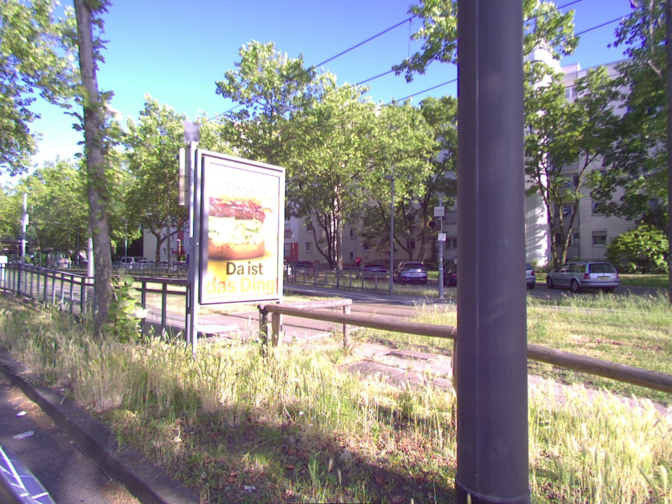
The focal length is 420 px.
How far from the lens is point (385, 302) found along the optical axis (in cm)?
1422

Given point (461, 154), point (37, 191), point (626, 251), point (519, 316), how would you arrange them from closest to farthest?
point (461, 154) → point (519, 316) → point (626, 251) → point (37, 191)

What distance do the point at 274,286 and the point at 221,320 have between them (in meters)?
4.01

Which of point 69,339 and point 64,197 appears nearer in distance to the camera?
point 69,339

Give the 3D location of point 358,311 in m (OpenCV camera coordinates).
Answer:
(0.61, 1.62, 11.71)

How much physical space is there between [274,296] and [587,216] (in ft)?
132

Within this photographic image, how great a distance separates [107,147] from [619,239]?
123ft

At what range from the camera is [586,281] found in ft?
63.1

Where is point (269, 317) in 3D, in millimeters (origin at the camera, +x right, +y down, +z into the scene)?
(-1632, 1553, 10227)

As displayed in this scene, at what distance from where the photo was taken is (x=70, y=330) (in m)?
7.26

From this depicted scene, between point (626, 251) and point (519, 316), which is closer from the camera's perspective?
point (519, 316)

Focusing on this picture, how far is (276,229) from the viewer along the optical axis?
20.4ft

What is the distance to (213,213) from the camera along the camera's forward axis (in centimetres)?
545

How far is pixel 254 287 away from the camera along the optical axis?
5.90 metres

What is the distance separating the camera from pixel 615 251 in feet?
107

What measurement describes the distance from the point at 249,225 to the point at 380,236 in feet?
119

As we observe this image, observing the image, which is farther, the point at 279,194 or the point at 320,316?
the point at 320,316

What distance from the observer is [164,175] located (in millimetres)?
33886

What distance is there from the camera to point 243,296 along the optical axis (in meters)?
5.75

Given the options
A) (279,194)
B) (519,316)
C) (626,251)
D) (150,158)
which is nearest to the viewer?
(279,194)

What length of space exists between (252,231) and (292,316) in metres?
4.93

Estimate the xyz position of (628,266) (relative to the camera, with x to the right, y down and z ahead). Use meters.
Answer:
(25.41, 1.25, 36.34)

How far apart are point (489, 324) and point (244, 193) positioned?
5.68 metres
